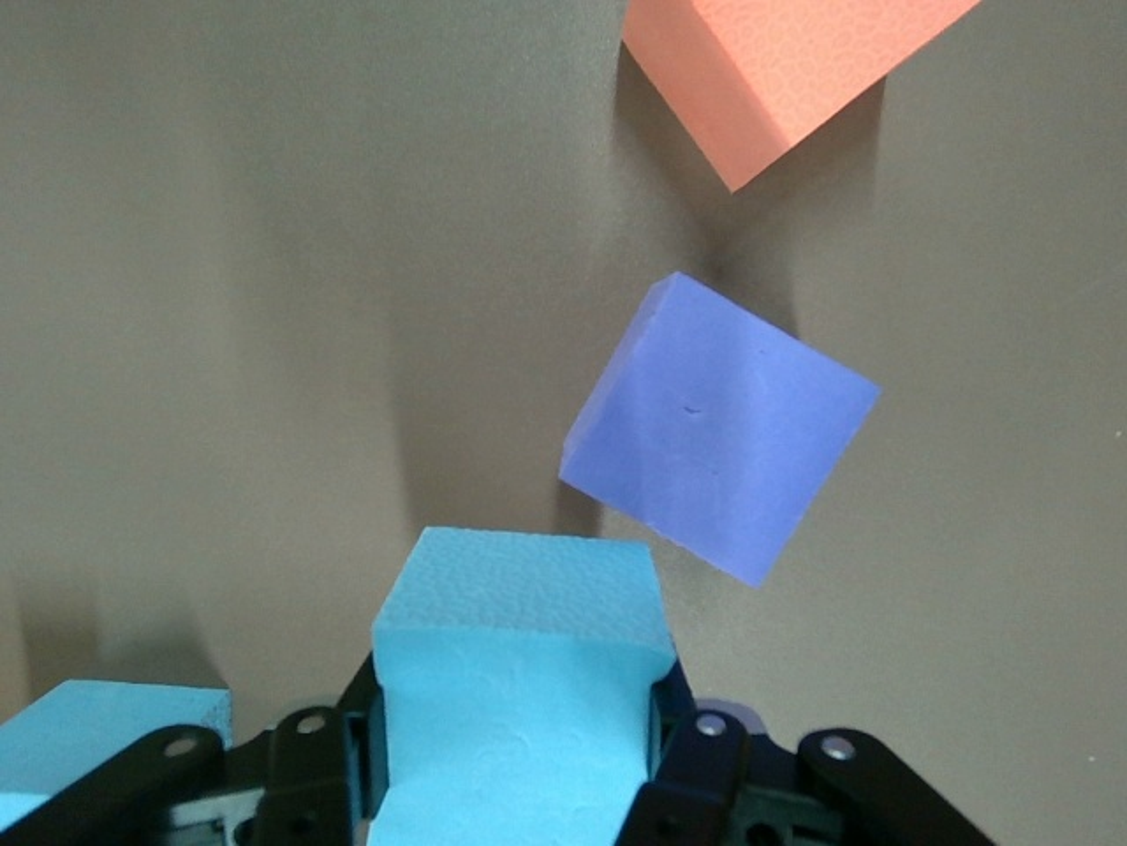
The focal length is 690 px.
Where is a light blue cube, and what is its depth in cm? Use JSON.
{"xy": [520, 688], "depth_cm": 13.1}
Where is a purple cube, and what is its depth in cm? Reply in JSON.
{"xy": [719, 427], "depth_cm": 17.2}
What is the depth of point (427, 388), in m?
0.23
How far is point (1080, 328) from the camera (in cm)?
22.5
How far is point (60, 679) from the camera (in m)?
0.25
